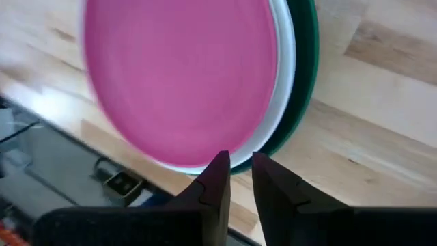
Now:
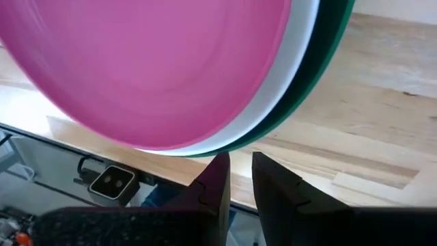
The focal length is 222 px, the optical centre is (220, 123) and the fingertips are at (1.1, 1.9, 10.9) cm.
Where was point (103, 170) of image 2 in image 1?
[115, 173]
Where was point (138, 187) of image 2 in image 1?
[140, 193]
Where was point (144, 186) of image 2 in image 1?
[145, 192]
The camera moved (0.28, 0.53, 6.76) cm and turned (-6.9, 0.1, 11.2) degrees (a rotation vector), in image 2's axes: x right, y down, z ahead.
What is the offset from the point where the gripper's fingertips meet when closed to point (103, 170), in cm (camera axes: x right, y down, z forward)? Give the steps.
Same point in image 1: (115, 173)
Lens distortion: small
With the camera's turn undone = (115, 173) rotated by (6.9, -0.1, -11.2) degrees = (126, 165)
Disparity in x = 126 - 103 = 23 px
Pixels from centre = 126 - 220 = -94 px
Depth = (focal length * move right - pixels from centre * move ahead) / disparity = (222 * 0.28 - (-94) * 6.76) / 23 = (62.16 - (-635.44)) / 23 = 697.6 / 23 = 30.3 cm
Right of the camera ≈ -16.2 cm
Down from the camera ≈ 6.5 cm
Offset = (right, down, depth) - fingertips = (-16.2, 6.5, 30.3) - (1.1, 1.9, 10.9) = (-17.3, 4.6, 19.4) cm
Would closing now pinch that exact spot? no
